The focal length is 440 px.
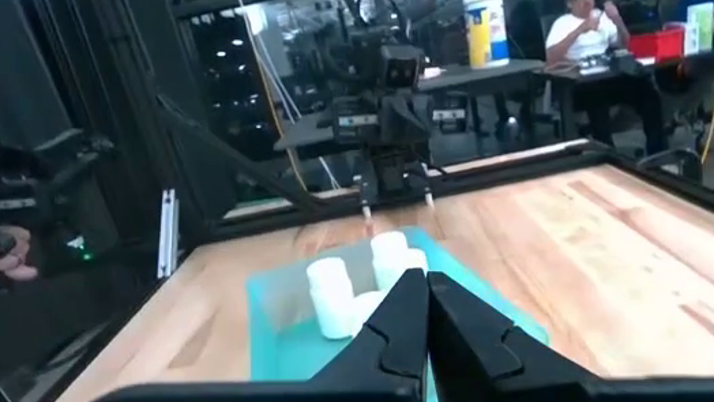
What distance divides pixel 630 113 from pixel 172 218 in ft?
10.699

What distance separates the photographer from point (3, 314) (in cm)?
203.6

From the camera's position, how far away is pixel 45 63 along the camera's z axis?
7.697 feet

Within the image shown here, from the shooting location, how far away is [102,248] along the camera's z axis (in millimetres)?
829

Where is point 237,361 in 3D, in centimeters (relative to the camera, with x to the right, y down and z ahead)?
(-11.4, 15.5, 42.8)

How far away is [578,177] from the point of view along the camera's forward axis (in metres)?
0.696

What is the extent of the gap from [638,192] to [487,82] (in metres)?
0.675

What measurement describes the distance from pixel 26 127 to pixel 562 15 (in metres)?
3.447

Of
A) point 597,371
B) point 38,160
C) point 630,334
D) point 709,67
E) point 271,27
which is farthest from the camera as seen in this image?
point 271,27

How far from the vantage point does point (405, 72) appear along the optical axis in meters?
0.577

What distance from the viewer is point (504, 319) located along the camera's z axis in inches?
2.91

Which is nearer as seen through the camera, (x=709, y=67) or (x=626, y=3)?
(x=709, y=67)

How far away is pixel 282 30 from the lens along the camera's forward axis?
3.641 meters

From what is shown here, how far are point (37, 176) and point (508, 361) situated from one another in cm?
86.2

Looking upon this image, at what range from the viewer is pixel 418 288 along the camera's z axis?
3.55 inches

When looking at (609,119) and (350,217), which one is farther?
(609,119)

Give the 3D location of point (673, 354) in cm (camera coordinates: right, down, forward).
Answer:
(23.4, 11.4, 30.1)

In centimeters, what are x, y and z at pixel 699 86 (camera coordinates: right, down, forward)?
(218.9, -73.3, 263.7)

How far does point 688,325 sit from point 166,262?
0.674 metres

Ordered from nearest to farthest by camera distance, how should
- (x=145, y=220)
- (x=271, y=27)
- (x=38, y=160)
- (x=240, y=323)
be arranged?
(x=240, y=323) → (x=38, y=160) → (x=145, y=220) → (x=271, y=27)

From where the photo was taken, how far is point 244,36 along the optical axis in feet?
11.904

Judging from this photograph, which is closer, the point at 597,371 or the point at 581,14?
the point at 597,371

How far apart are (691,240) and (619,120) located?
2.923 meters
